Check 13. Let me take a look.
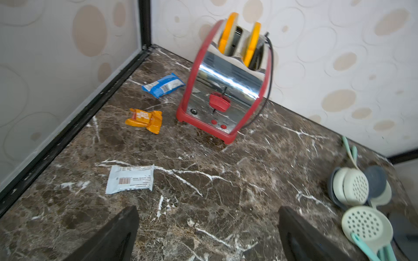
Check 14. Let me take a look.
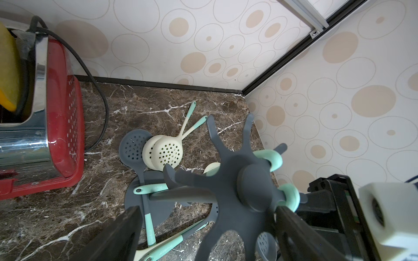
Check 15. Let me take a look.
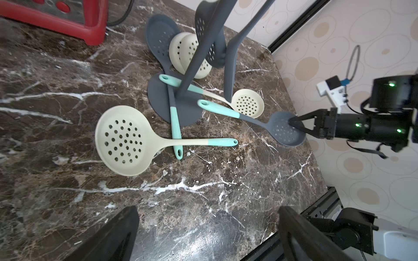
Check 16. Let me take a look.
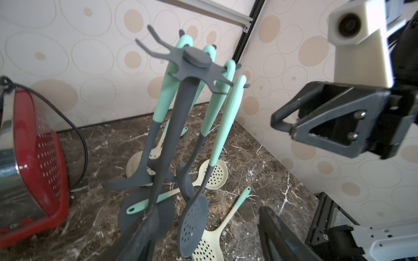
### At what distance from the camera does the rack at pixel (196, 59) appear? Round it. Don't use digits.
Twelve centimetres.

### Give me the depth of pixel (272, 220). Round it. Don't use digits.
Eight centimetres.

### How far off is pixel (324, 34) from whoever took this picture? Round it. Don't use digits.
Fifty-six centimetres.

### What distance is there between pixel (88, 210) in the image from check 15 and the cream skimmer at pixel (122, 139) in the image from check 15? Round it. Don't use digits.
Ten centimetres.

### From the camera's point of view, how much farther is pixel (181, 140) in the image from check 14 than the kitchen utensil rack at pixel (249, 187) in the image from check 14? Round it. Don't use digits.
Thirty-eight centimetres.

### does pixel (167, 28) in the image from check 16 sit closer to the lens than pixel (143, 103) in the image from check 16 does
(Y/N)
Y.

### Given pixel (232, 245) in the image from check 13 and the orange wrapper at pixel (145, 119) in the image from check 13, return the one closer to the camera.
Pixel (232, 245) in the image from check 13.

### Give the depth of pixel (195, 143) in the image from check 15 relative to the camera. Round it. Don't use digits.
Thirty-one centimetres.

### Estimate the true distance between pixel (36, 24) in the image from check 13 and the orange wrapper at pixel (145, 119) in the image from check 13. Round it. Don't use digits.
Twenty-three centimetres.

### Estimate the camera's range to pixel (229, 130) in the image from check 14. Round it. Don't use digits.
Sixty-nine centimetres.

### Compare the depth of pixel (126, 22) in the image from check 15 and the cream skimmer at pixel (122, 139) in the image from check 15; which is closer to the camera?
The cream skimmer at pixel (122, 139) in the image from check 15.

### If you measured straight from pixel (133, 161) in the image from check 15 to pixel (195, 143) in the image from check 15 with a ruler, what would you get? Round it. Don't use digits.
Twelve centimetres.

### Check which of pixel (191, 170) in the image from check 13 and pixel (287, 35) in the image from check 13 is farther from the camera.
Pixel (287, 35) in the image from check 13.

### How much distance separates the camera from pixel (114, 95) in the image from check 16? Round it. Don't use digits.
Fifty-five centimetres.

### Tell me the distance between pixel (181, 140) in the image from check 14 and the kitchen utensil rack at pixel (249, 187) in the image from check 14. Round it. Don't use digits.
Forty centimetres.

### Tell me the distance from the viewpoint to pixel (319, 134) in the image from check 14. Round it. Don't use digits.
Sixty-five centimetres.

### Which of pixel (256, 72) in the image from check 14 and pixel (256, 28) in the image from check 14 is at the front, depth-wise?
Pixel (256, 28) in the image from check 14.

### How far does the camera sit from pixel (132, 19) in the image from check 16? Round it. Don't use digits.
Forty-four centimetres.

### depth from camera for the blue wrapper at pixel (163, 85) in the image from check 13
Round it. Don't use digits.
Forty-four centimetres.

